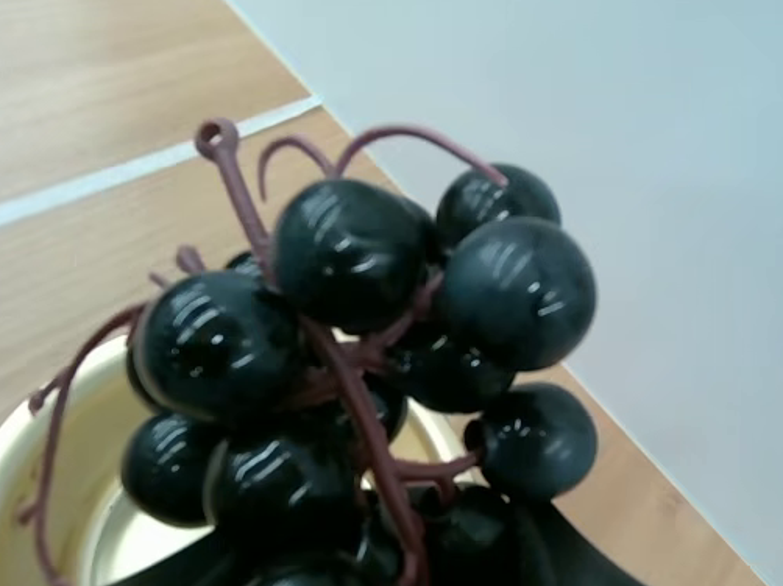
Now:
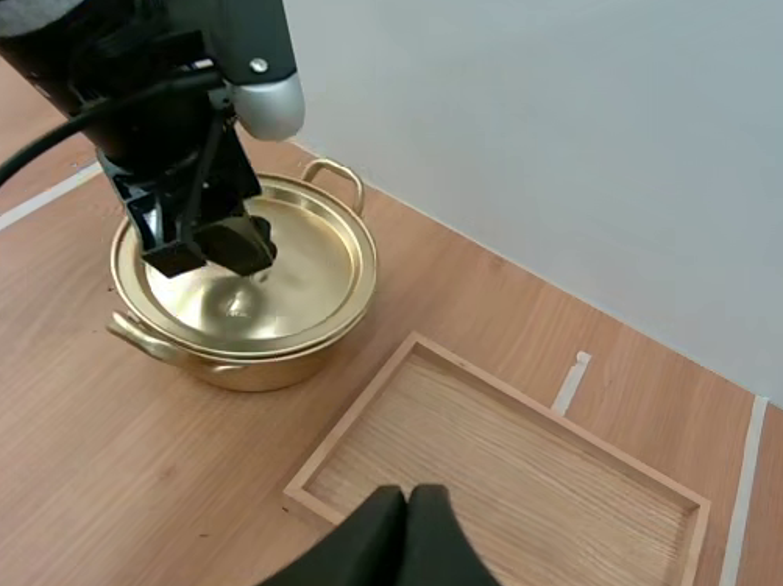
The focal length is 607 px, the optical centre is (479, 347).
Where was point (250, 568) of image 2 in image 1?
out of view
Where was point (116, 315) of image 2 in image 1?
out of view
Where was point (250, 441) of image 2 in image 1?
out of view
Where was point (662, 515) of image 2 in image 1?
out of view
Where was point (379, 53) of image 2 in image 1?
[609, 137]
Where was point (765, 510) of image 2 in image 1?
out of view
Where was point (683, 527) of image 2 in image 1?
out of view
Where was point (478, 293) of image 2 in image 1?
[630, 566]
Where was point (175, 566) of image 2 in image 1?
out of view
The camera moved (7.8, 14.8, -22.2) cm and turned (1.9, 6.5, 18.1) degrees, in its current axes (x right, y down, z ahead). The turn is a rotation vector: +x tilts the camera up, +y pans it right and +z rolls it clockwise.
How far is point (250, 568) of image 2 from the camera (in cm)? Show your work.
Same point in image 1: out of view, so can't triangulate
Estimated depth: about 36.2 cm
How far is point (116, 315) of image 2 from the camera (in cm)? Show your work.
Same point in image 1: out of view, so can't triangulate
Estimated depth: about 33.5 cm
